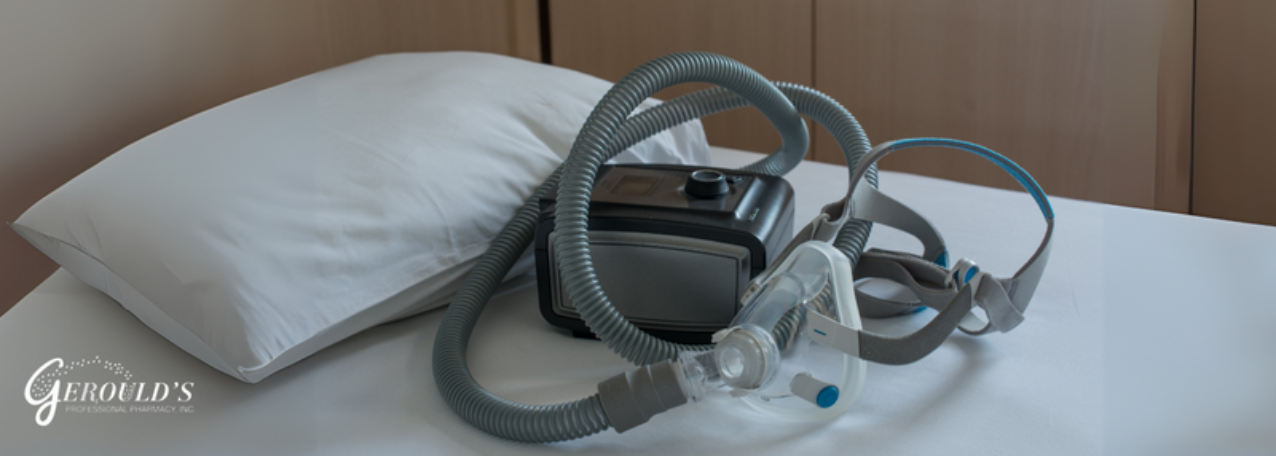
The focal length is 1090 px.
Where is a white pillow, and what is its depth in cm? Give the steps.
Pixel: (324, 201)
Edges: (66, 268), (697, 125)
Apparent size = √((697 − 66)² + (268 − 125)²) = 647 px
True size ≈ 46.7 cm
Distance from the camera = focal length × true size / apparent size = 1090 × 46.7 / 647 = 78.7 cm
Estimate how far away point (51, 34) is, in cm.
89.9
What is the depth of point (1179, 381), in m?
0.70
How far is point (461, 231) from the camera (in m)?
0.83
